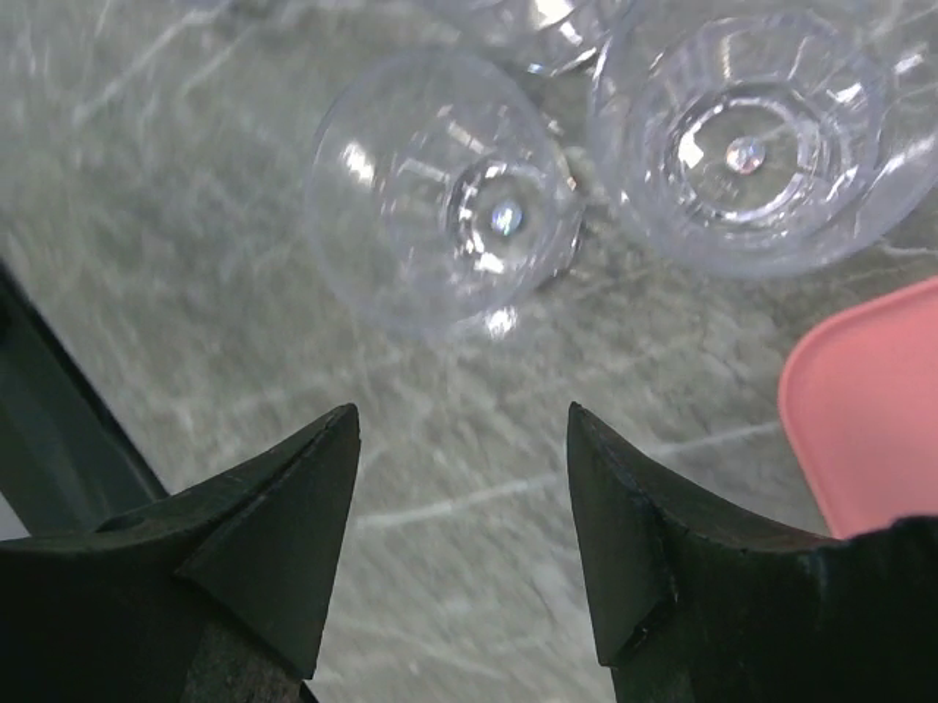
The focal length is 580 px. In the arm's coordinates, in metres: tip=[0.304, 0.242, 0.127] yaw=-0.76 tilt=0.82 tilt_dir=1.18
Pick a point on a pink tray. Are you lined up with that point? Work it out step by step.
Pink tray: at (858, 388)
Spot straight below the gripper: (564, 360)
Offset right in the image ≈ 0.112 m
Offset up in the image ≈ -0.004 m
Image right, in the arm's axes = (cos(yaw), sin(yaw)) = (cos(-0.76), sin(-0.76)) = (0.725, -0.689)
Image up, in the arm's axes = (-sin(yaw), cos(yaw)) = (0.689, 0.725)
Move = offset right · image right + offset up · image up = 0.112 · (0.725, -0.689) + (-0.004) · (0.689, 0.725) = (0.078, -0.080) m
Goal = tip + move = (0.304, 0.242) + (0.078, -0.080) = (0.382, 0.162) m
Length of the move = √(0.078² + (-0.080)²) = 0.112 m
Lined up (within 0.02 m)? 0.112 ≥ 0.02, so no
